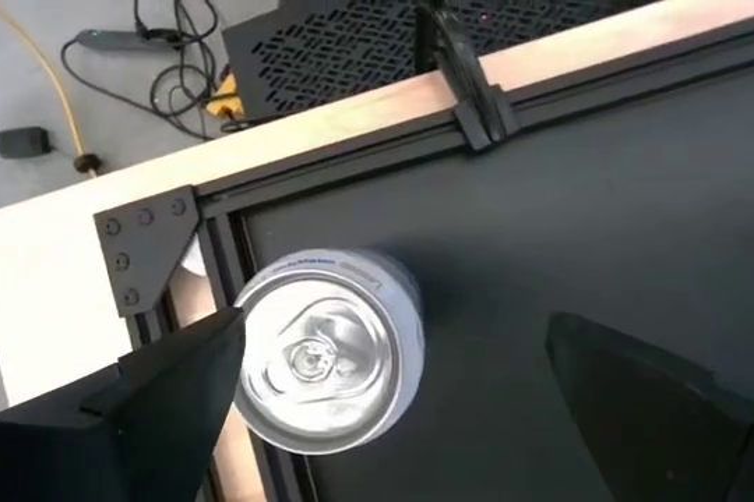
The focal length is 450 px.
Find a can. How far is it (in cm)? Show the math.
Position in the image: (333, 363)
Endpoints: (329, 250), (329, 453)
Size in the image = 453 - 250 = 203 px
Real size ~ 5.8 cm
Distance from the camera = focal length * real size / size in the image = 450 * 5.8 / 203 = 12.9 cm
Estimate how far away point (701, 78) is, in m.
0.226
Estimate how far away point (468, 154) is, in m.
0.247
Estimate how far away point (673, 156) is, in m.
0.233
